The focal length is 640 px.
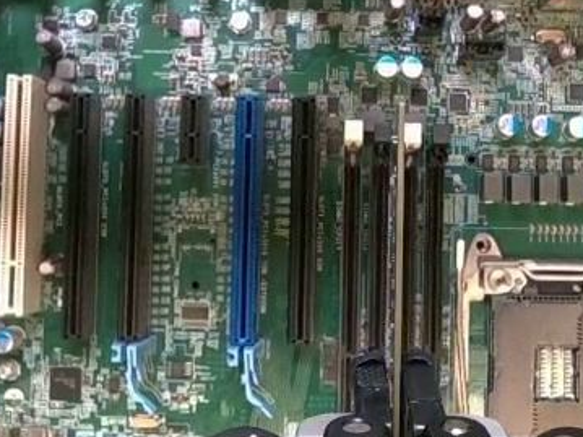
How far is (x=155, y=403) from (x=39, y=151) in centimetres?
10.1

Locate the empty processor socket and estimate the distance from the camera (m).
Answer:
[554,359], 0.230 m

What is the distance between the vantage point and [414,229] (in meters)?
0.233

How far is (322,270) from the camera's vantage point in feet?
0.780

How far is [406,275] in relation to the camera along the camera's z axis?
0.233 meters

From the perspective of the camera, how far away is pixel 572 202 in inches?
8.95

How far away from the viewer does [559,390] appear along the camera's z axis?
230 millimetres

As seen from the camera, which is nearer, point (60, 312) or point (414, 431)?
point (414, 431)

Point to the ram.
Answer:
(397, 289)

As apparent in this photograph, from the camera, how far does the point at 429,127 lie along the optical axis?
235 mm

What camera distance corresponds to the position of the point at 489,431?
0.381 feet

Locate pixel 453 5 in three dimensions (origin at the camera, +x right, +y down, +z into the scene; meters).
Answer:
(0.061, -0.081, 0.235)

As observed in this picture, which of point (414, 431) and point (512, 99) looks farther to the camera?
point (512, 99)

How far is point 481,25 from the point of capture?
23.1 cm

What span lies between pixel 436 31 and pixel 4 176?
163 millimetres

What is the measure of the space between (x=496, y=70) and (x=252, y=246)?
0.112m

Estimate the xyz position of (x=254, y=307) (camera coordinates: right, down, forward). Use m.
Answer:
(-0.013, 0.032, 0.234)

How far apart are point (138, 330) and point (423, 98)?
134 mm
